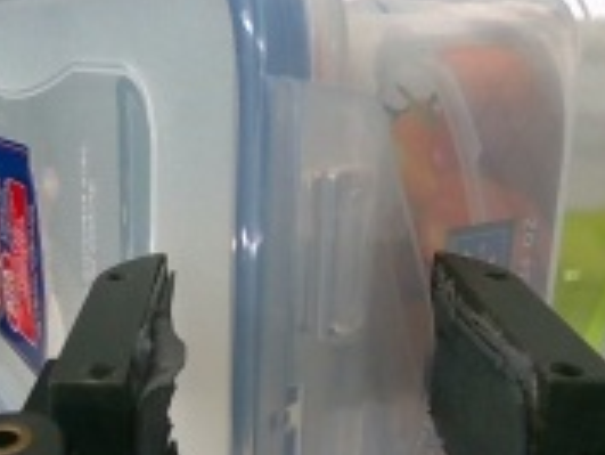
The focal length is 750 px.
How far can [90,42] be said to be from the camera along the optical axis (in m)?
0.144

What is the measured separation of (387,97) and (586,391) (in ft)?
0.137

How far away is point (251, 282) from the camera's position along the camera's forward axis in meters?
0.084

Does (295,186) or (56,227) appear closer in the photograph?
(295,186)

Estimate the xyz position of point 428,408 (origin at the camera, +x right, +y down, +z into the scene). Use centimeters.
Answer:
(1.7, 2.5, 10.2)

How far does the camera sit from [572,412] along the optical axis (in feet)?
0.235

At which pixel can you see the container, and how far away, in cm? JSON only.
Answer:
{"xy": [97, 121], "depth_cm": 15.0}

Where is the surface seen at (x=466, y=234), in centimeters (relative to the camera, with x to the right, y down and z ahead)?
(2.3, 0.1, 11.1)

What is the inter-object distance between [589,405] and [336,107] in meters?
0.041

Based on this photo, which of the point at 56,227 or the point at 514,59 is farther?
the point at 56,227

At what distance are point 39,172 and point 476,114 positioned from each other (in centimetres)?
12.0

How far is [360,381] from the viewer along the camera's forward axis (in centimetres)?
9.4

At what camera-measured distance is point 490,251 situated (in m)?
0.119

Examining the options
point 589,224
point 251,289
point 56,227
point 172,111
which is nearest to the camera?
point 251,289

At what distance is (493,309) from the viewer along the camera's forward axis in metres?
0.084

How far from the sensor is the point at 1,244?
0.710 ft

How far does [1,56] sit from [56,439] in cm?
16.1

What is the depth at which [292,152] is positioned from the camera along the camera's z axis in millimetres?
84
